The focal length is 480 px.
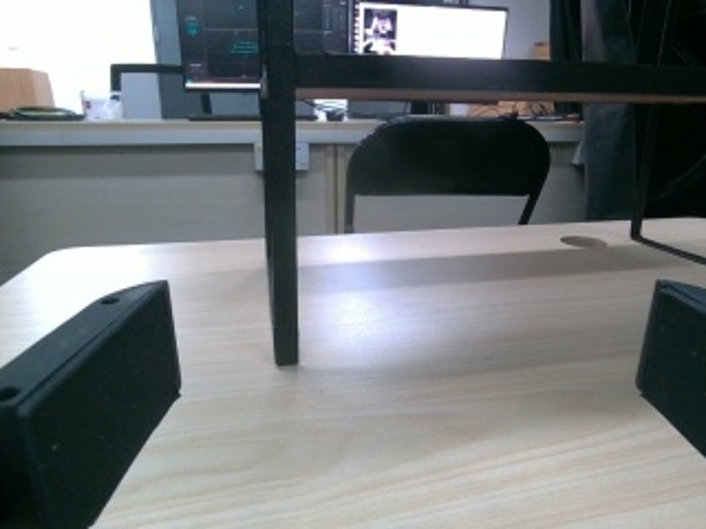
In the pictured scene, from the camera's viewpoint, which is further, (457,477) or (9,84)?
(9,84)

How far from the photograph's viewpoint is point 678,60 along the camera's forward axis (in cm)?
134.9

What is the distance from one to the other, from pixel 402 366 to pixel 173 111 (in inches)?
87.68

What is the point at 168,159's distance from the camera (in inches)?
56.32

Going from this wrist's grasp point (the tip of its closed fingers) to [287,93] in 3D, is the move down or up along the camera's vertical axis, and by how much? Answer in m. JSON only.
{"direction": "up", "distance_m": 0.094}

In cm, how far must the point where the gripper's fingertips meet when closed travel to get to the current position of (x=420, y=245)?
44.1

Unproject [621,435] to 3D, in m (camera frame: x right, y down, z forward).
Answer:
(0.131, 0.084, 0.231)

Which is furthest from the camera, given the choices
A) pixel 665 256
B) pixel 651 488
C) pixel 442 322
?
pixel 665 256

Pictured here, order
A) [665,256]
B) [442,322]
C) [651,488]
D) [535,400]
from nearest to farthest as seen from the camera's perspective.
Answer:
[651,488] < [535,400] < [442,322] < [665,256]

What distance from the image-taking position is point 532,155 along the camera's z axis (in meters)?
1.067

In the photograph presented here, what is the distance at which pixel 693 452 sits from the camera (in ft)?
0.714

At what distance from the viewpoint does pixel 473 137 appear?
1.018 meters

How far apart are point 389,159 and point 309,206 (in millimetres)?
591

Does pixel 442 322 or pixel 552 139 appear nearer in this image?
pixel 442 322

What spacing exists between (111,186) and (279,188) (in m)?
1.348

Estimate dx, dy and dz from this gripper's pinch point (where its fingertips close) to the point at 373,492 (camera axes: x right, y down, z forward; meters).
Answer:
(-0.002, 0.087, 0.084)

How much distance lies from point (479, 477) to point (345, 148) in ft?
4.712

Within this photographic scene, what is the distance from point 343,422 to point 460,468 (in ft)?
0.205

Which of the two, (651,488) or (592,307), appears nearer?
(651,488)

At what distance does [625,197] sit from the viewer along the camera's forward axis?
1.456 metres

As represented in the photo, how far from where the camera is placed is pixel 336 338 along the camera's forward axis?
0.330 metres

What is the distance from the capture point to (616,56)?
54.57 inches

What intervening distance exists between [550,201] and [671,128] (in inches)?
16.83

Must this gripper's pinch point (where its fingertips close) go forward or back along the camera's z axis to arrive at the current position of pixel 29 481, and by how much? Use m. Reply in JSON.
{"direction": "back", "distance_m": 0.057}

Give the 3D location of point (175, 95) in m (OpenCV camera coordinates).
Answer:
(-0.811, -0.771, 2.196)

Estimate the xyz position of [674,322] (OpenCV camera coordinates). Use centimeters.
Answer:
(6.1, 1.1, 9.0)

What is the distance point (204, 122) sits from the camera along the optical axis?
1.427 metres
